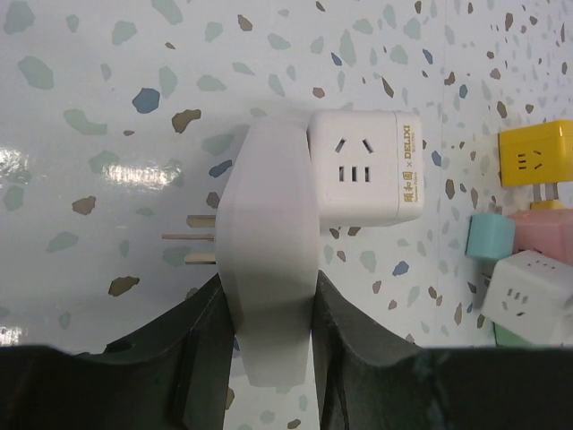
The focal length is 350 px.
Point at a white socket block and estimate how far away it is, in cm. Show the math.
Pixel: (364, 151)
Edge pixels: (364, 111), (368, 226)
Span in the image = sqrt((368 - 364)**2 + (226 - 111)**2) = 115 px
Actual span ~ 5.8 cm
Distance from the camera = focal length * actual span / span in the image = 350 * 5.8 / 115 = 17.7 cm
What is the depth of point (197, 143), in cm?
20.1
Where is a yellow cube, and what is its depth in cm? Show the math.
Pixel: (535, 152)
Edge pixels: (534, 126), (539, 183)
Span in the image = sqrt((539 - 534)**2 + (183 - 126)**2) = 57 px
Actual span ~ 5.6 cm
Distance from the camera = focal length * actual span / span in the image = 350 * 5.6 / 57 = 34.4 cm
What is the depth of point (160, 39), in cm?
19.1
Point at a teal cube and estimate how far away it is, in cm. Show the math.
Pixel: (492, 230)
Edge pixels: (487, 261), (494, 213)
Span in the image = sqrt((494 - 487)**2 + (261 - 213)**2) = 49 px
Actual span ~ 4.6 cm
Distance from the camera = focal length * actual span / span in the image = 350 * 4.6 / 49 = 32.9 cm
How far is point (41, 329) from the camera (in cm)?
16.2
